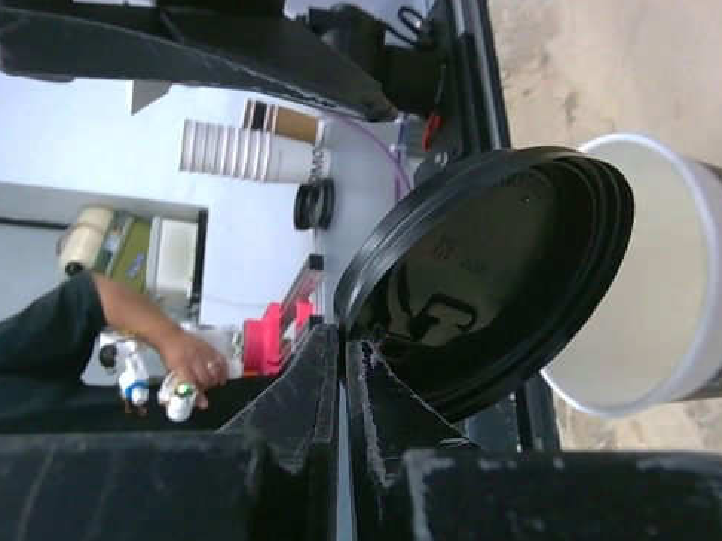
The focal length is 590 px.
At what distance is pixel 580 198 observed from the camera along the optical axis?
0.15 m

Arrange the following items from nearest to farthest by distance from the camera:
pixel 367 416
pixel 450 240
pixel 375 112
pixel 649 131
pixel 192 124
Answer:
pixel 367 416
pixel 450 240
pixel 375 112
pixel 649 131
pixel 192 124

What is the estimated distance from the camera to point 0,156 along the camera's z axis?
227.9 cm

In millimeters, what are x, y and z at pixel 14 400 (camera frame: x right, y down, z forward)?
(-632, 237, 1045)

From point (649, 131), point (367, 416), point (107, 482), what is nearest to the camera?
point (107, 482)

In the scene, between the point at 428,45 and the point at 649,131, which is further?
the point at 428,45

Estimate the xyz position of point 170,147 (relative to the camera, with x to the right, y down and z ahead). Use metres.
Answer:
(-0.820, -0.526, 2.486)

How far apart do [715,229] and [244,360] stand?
1102mm

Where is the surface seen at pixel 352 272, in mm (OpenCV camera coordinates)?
(-2, 0, 135)

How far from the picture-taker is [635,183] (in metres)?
0.19

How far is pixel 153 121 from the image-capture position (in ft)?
8.13

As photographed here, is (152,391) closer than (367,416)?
No

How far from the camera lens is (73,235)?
2.43 meters

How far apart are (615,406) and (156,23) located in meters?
0.18

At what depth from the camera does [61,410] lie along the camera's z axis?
104.6 cm

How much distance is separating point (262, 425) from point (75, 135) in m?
2.63

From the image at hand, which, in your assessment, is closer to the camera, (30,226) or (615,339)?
(615,339)

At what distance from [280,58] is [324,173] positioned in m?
0.83

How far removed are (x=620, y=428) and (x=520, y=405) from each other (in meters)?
0.10

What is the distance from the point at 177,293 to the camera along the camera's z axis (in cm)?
253.4

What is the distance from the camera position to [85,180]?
2359 millimetres

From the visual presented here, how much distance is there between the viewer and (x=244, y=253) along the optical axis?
8.266 feet

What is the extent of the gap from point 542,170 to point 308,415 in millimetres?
91
